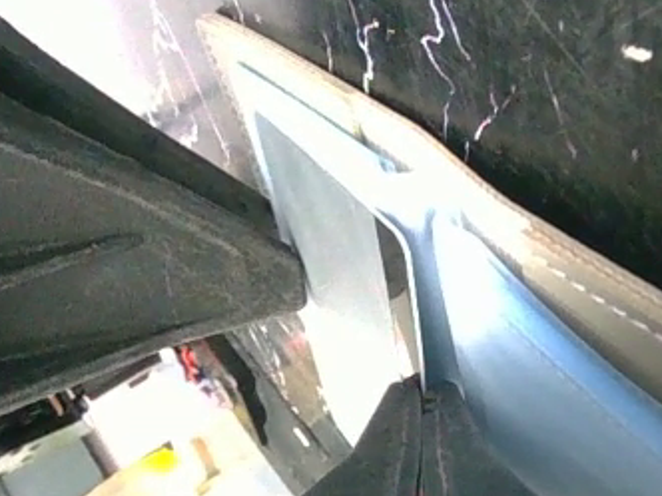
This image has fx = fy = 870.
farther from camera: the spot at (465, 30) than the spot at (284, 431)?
No.

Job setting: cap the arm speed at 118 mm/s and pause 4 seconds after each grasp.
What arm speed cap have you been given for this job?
118 mm/s

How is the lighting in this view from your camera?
Uneven, with bright glare spots

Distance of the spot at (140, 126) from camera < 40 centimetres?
Yes.

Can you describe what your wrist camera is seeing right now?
My dark gripper fingers are close to a thin, shiny, pale blue piece that lies against a tan, stitched-edged item, possibly a wallet or pouch. Behind it is a dark surface with pale, jagged vein-like lines. Toward the lower left there is a blurry group of other things, including something bright yellow.

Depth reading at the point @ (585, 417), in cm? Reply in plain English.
The depth of the point @ (585, 417) is 10.6 centimetres.

